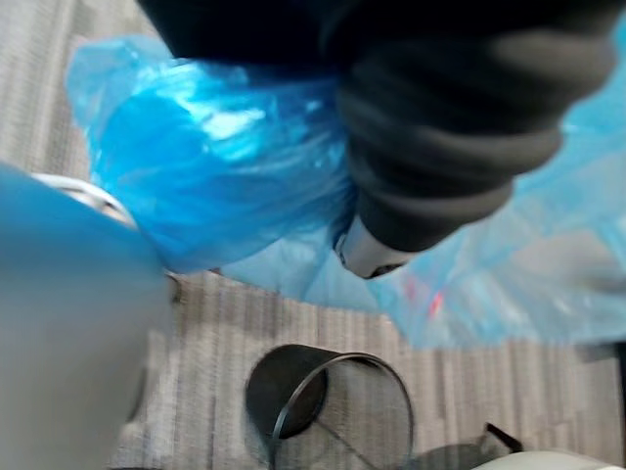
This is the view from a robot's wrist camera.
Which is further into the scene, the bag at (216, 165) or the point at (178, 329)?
the point at (178, 329)

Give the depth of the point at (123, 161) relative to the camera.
9.9 cm

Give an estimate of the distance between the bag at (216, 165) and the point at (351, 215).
4.6 cm

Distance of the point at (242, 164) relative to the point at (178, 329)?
55.1 cm

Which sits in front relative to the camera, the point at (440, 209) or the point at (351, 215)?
the point at (440, 209)

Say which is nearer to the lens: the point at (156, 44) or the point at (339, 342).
the point at (156, 44)

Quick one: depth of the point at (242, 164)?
8.3 cm

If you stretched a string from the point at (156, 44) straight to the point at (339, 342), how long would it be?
69.5 cm

